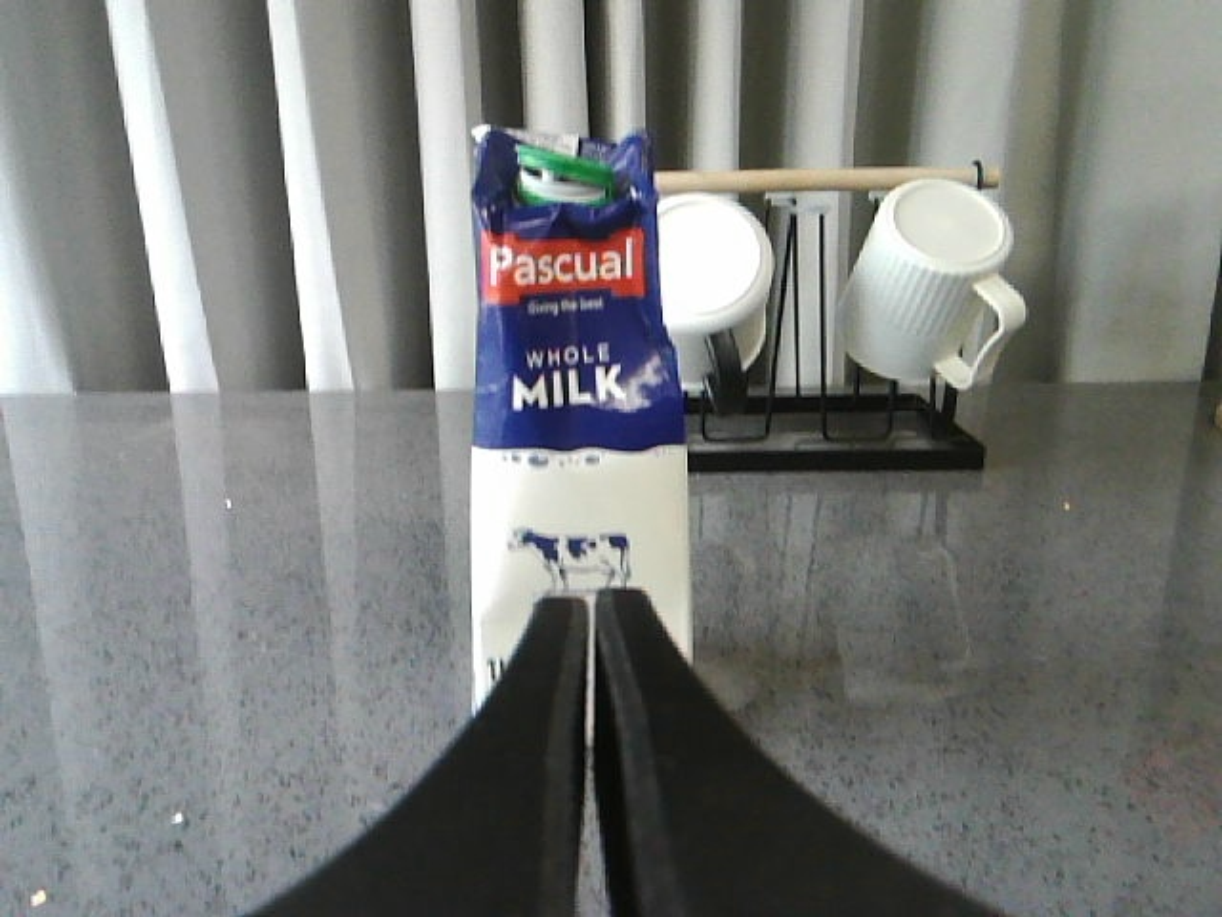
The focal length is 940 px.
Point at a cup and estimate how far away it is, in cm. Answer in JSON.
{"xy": [923, 281], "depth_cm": 52.1}
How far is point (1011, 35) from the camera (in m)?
0.676
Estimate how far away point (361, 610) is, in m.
0.419
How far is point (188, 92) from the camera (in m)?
0.714
